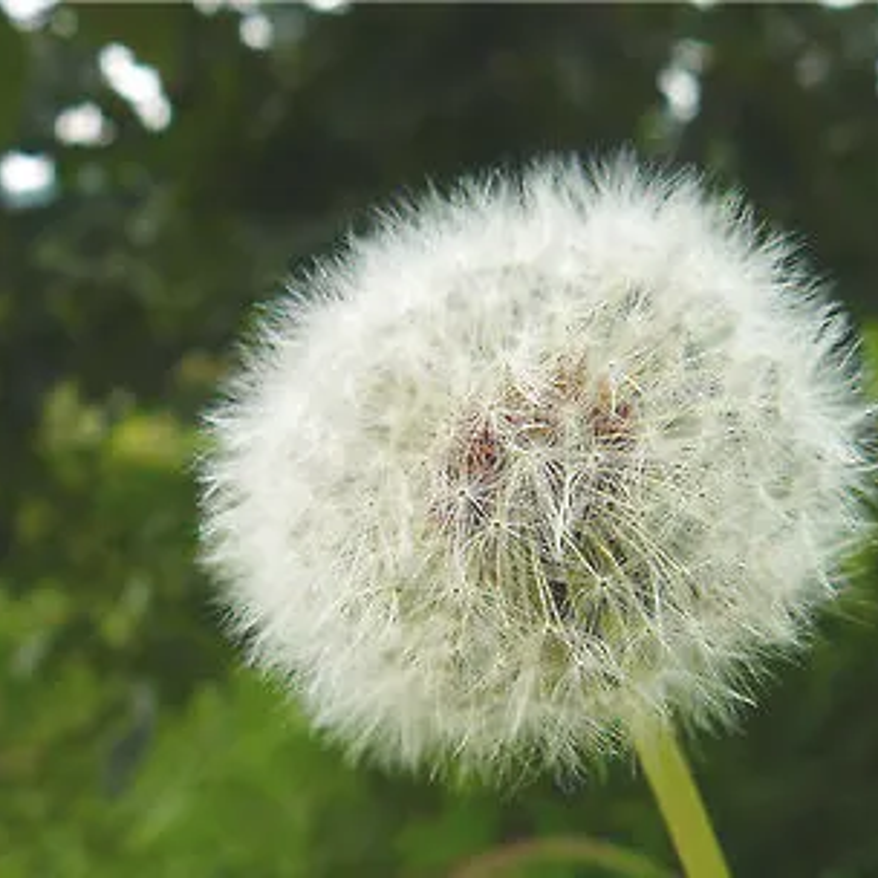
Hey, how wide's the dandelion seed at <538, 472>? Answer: 0.044 m.
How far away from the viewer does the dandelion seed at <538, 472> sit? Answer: 0.134 m.
